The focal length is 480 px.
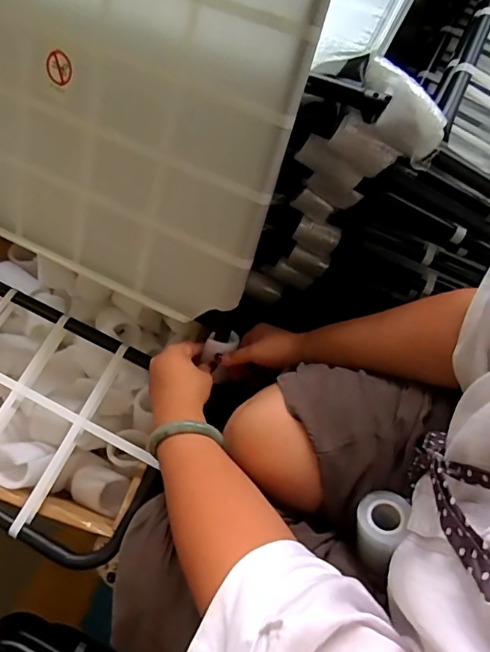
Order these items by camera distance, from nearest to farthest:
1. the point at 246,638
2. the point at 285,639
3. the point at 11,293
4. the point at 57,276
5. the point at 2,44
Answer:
the point at 285,639 → the point at 246,638 → the point at 2,44 → the point at 11,293 → the point at 57,276

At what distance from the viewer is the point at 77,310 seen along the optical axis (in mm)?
839

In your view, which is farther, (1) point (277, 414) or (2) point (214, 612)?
(1) point (277, 414)

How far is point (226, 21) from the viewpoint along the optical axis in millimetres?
434

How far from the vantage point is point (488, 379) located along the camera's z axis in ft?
1.133

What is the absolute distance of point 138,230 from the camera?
22.63 inches

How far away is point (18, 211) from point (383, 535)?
581mm

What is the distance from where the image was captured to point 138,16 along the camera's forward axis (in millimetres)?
463

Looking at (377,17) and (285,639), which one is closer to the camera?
(285,639)

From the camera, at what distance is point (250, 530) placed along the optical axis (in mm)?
382

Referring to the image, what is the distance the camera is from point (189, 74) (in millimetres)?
463

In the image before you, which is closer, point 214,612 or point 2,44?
point 214,612

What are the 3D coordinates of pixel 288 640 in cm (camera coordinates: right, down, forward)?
(2.4, 17.3, 27.3)

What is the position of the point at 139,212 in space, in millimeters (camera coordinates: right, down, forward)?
(-125, -136, 561)

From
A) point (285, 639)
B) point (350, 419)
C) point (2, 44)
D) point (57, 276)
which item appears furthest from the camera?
point (57, 276)

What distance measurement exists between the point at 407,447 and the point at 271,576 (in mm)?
179

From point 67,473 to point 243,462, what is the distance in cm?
36.1

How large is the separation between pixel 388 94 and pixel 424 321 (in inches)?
8.73

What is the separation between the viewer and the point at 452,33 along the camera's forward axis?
0.657 meters

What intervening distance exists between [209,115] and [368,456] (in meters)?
0.366

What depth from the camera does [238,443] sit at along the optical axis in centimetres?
47.9

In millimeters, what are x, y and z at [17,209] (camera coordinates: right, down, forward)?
(-305, -158, 635)

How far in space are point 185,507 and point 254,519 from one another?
57mm
